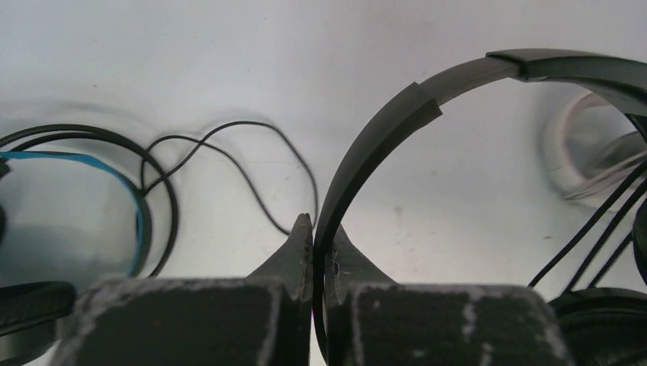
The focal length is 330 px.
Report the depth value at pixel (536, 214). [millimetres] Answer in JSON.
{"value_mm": 467}
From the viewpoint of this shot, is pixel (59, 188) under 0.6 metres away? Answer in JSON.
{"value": true}
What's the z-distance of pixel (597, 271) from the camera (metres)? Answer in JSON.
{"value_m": 0.486}
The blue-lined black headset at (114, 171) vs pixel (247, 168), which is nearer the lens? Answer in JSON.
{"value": "blue-lined black headset at (114, 171)"}
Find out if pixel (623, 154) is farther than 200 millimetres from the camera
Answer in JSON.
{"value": true}
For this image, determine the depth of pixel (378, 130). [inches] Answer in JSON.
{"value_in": 3.5}
